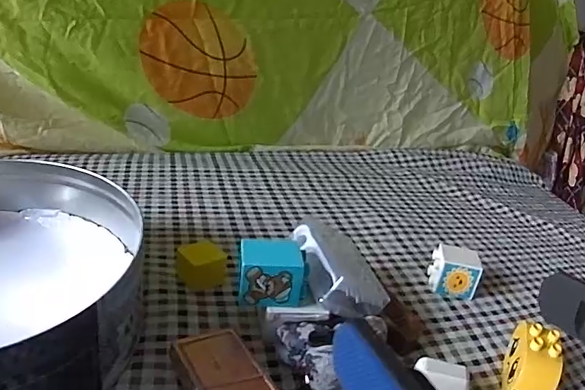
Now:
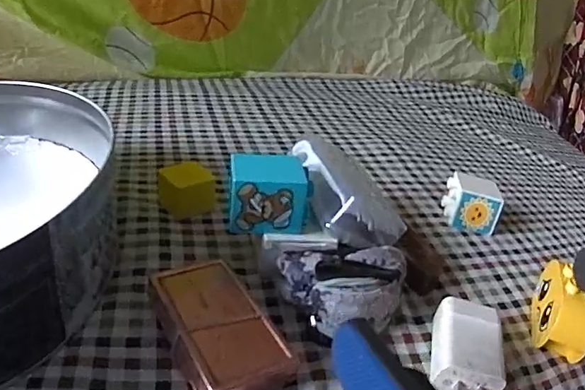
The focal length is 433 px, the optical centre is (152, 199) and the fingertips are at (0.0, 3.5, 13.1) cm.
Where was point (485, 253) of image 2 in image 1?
[463, 316]
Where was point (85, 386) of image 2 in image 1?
out of view
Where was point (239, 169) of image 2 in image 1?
[247, 253]
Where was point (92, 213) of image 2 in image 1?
[127, 292]
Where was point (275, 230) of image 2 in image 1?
[276, 304]
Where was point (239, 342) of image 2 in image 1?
out of view
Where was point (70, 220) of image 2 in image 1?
[111, 300]
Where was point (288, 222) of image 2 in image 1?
[288, 297]
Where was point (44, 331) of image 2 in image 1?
[84, 386]
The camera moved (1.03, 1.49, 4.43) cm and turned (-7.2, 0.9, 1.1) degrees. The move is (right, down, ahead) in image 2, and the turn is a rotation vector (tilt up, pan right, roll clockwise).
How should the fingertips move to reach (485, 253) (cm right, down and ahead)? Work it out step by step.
Same point in image 1: (463, 316)
Lens distortion: significant, but it mostly cancels in the depth
With the camera's turn undone = (463, 316) rotated by (7.2, -0.9, -1.1) degrees = (447, 253)
Disparity in x = 447 - 485 = -38 px
Pixels from centre = 447 - 152 = 295 px
Depth = (focal length · move right - pixels from centre · move ahead) / disparity = (433 · 1.03 - 295 · 4.43) / (-38) = (445.99 - 1306.85) / (-38) = -860.86 / (-38) = 22.7 cm
Right of the camera ≈ 22.5 cm
Down from the camera ≈ 3.6 cm
From the fingertips = (right, down, depth) - fingertips = (22.5, 3.6, 22.7) - (0.0, 3.5, 13.1) = (22.5, 0.1, 9.6) cm
Between the fingers? no
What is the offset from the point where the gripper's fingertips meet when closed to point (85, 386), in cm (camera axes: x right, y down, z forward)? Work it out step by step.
Same point in image 1: out of view, so can't triangulate
Depth ≈ 16.9 cm
Right of the camera ≈ -2.8 cm
Down from the camera ≈ 7.9 cm
From the fingertips = (right, down, depth) - fingertips = (-2.8, 7.9, 16.9) - (0.0, 3.5, 13.1) = (-2.8, 4.4, 3.8) cm
Between the fingers? no
